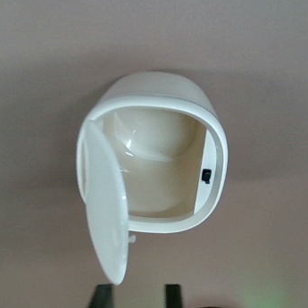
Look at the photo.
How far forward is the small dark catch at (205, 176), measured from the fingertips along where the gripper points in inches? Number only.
6.3
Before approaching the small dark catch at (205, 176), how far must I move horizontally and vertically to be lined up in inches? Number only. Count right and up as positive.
[+1.9, +1.3]
